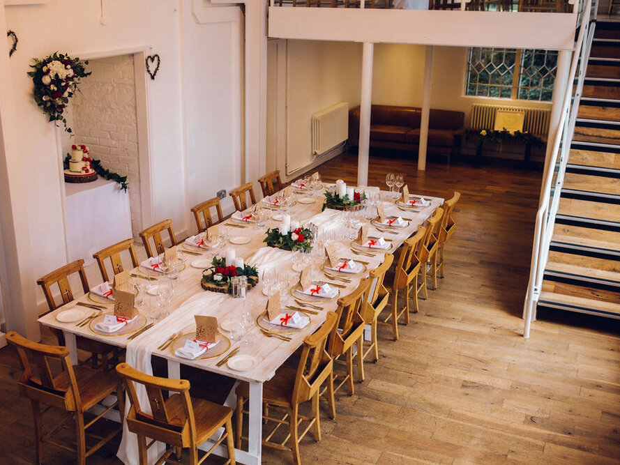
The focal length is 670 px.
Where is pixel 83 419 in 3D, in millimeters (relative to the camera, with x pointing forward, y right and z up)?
(4416, -1499, -1236)

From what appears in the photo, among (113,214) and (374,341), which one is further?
(113,214)

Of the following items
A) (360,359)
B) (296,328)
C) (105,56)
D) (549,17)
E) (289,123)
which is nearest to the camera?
(296,328)

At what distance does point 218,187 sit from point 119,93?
2.06m

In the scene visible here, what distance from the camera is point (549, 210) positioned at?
663 cm

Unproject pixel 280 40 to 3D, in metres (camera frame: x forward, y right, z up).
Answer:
(10.28, -0.45, 2.94)

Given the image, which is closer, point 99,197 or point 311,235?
point 311,235

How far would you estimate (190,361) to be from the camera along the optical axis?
161 inches

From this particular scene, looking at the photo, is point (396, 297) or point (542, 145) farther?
point (542, 145)

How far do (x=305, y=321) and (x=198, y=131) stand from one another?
4383 millimetres

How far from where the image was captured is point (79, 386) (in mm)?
4323

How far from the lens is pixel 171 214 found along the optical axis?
7988mm

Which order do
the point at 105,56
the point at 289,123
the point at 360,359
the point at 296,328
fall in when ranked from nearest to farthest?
the point at 296,328, the point at 360,359, the point at 105,56, the point at 289,123

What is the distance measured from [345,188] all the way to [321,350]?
9.75 ft

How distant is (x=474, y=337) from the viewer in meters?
6.21

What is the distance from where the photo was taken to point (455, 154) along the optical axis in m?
13.4

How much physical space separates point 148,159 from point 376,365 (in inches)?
138

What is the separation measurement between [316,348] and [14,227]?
116 inches

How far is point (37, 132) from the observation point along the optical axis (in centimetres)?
582

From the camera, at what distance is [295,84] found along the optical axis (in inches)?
436

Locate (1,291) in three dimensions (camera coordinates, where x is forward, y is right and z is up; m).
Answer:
(5.77, -2.67, -0.51)

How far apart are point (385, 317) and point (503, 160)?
759 cm

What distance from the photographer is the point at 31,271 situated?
18.9 ft
